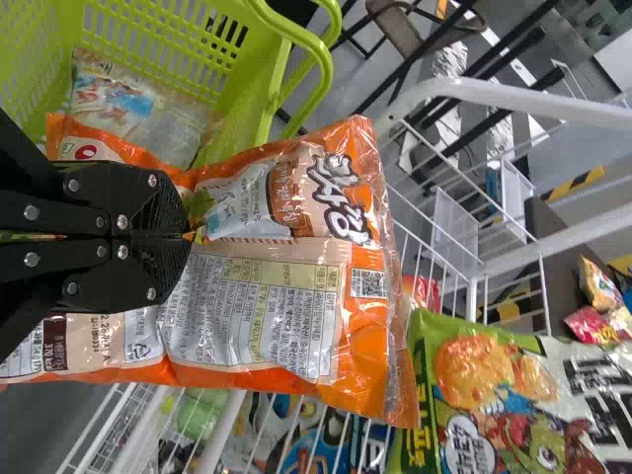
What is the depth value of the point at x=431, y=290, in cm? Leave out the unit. 48.2
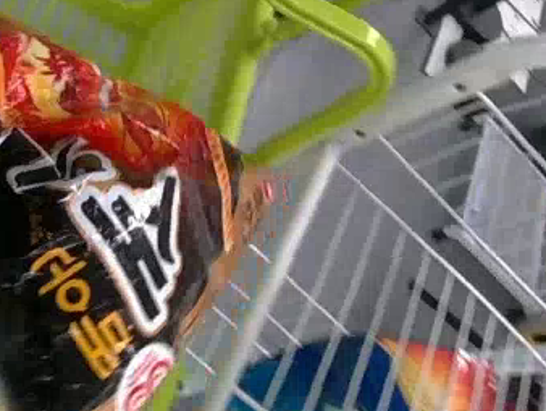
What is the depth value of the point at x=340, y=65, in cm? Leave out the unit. 205.7
